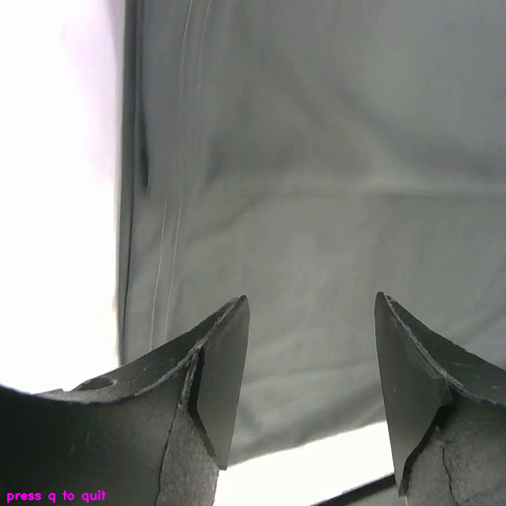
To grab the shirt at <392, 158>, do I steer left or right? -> right
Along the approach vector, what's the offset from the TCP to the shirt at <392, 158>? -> 9.4 centimeters
